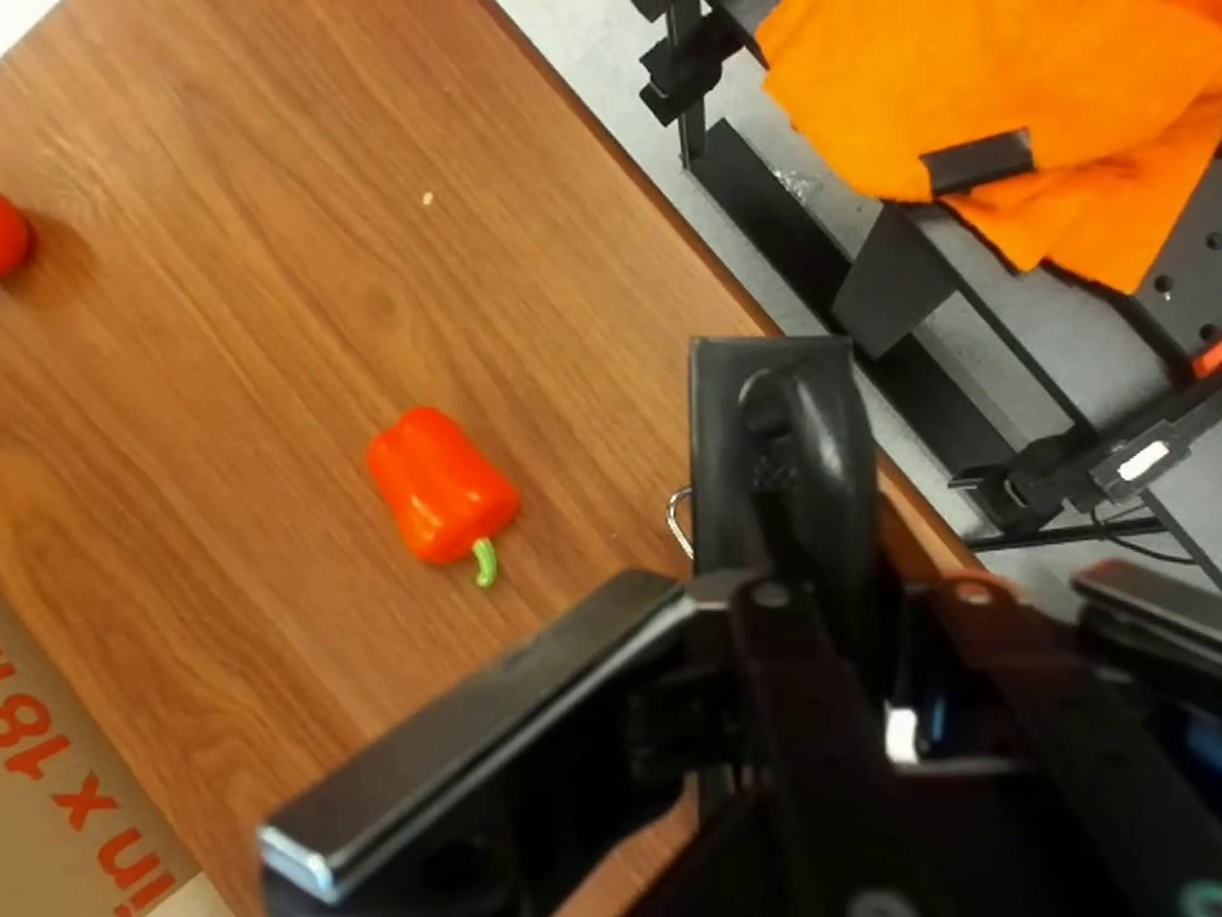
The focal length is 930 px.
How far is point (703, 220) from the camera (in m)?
1.12
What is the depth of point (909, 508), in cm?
38.4
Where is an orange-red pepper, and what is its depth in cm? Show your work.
Position in the image: (449, 494)
Edge pixels: (383, 433), (494, 553)
Span in pixels = √((494 − 383)² + (553 − 433)²) = 163 px
True span ≈ 6.5 cm
Distance from the camera = focal length × true span / span in pixels = 930 × 6.5 / 163 = 37.1 cm
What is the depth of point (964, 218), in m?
0.39
